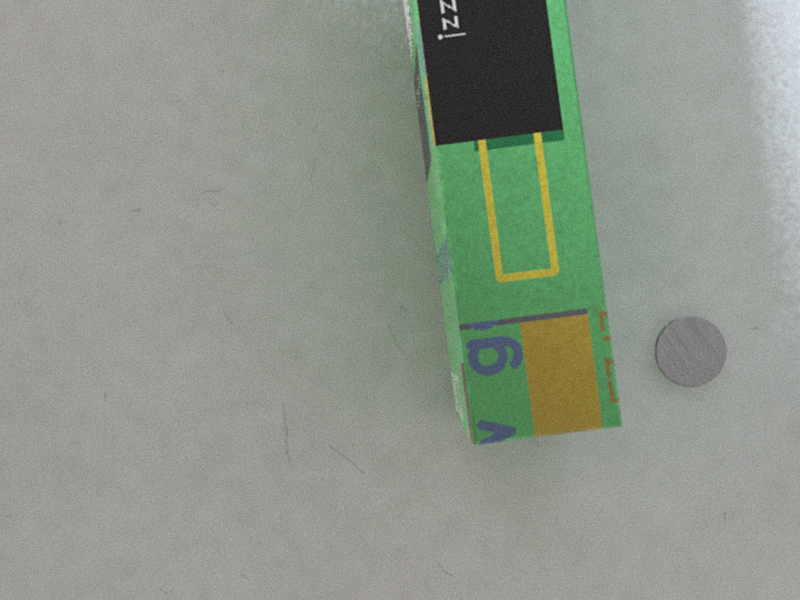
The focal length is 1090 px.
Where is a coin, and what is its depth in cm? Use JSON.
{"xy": [690, 351], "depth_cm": 35.0}
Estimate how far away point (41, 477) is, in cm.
35.1
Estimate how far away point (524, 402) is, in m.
0.27
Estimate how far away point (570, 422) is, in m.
0.27
